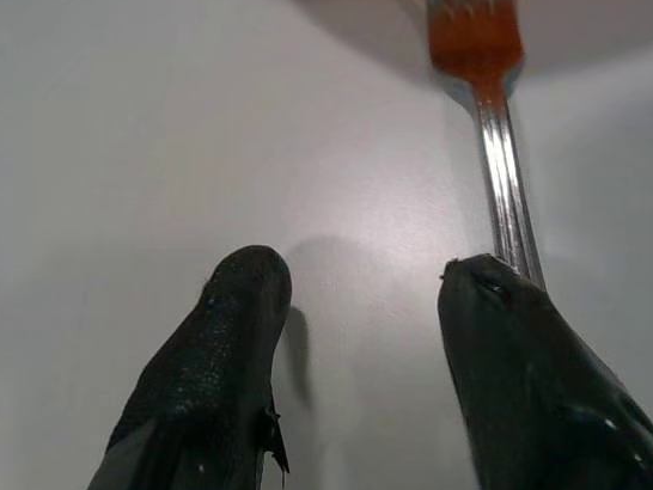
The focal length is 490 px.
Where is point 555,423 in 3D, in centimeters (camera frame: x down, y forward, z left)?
(2.3, 6.2, -2.9)

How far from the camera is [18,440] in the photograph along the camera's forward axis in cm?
11.4

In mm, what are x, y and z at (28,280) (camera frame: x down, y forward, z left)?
(10, 134, 83)

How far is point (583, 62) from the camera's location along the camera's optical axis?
127 mm

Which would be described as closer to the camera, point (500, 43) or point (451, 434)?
point (451, 434)

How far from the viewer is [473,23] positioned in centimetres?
13.0

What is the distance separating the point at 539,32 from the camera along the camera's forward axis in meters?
0.132

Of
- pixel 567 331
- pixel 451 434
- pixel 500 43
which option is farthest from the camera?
pixel 500 43

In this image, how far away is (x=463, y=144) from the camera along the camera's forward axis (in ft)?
0.410

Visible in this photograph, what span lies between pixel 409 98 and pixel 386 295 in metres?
0.056

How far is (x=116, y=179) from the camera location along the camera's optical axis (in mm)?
142

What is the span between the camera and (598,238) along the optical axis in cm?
11.1

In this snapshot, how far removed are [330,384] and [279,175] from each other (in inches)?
2.29

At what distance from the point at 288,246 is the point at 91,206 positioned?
6.2 cm

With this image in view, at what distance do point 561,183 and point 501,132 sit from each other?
0.019 m

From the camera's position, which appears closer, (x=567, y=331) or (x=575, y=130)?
(x=567, y=331)

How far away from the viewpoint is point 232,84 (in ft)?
0.491

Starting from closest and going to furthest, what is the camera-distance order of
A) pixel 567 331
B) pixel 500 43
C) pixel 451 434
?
pixel 567 331
pixel 451 434
pixel 500 43

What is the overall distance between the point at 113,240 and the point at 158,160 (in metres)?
0.027

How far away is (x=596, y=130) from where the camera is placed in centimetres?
12.0

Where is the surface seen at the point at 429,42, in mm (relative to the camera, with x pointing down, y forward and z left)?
(-57, 134, -29)

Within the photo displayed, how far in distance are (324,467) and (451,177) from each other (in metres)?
0.074

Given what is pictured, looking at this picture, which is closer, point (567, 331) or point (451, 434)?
point (567, 331)
